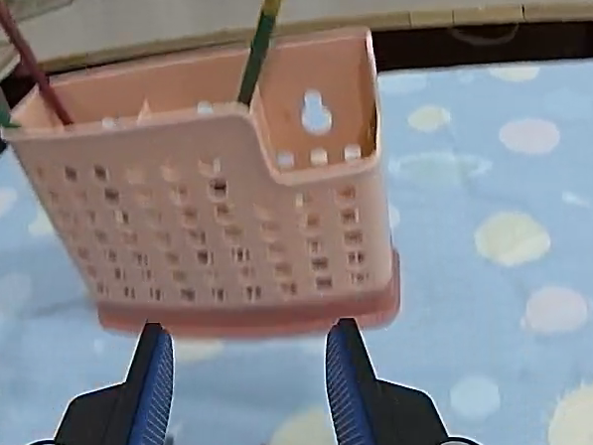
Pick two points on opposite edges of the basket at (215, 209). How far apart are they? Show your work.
Physical size ~ 15.8 cm
Opposite edges: (183, 54), (220, 335)
Apparent size = sqrt((220 - 183)**2 + (335 - 54)**2) = 283 px
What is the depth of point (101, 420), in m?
0.089
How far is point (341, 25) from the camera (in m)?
0.598
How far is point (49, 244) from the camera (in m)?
0.462
